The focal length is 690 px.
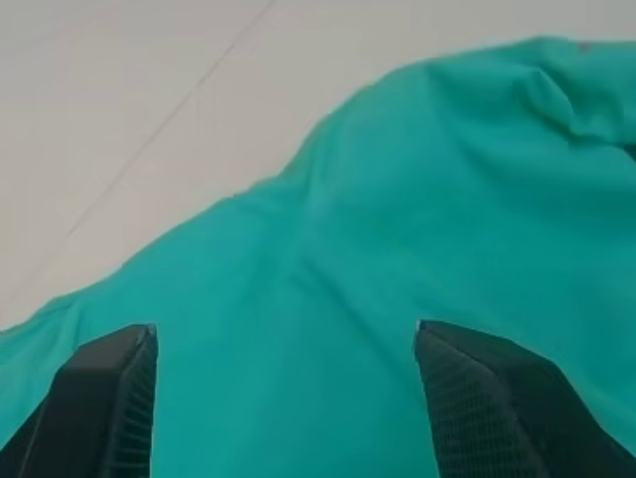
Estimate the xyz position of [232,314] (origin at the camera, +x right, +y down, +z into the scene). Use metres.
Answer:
(-0.025, 0.022, 0.201)

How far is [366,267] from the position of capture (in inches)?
8.06

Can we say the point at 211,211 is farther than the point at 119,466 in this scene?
Yes

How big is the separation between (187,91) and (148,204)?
8.2 centimetres

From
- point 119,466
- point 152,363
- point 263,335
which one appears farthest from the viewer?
point 263,335

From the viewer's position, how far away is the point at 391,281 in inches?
7.94

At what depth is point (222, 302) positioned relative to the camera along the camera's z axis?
204 millimetres

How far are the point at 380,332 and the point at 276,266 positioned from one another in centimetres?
3.9

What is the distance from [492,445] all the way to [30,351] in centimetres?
17.0

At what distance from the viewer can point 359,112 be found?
23.4 cm

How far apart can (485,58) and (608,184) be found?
59 mm

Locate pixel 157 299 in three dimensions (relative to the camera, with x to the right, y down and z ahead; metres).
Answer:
(-0.049, 0.019, 0.209)

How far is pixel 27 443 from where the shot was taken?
0.219 feet

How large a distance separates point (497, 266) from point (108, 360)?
144 millimetres

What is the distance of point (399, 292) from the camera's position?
0.654 ft

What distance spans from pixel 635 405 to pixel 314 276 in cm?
8.8

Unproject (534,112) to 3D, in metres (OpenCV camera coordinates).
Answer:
(0.066, -0.039, 0.226)

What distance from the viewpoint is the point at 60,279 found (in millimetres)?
257

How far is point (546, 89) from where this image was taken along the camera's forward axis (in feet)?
0.734

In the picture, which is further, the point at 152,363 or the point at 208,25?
the point at 208,25

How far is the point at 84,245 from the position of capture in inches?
10.62

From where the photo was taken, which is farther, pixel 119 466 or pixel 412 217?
pixel 412 217

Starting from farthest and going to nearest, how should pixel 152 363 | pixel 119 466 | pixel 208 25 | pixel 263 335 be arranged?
pixel 208 25
pixel 263 335
pixel 152 363
pixel 119 466
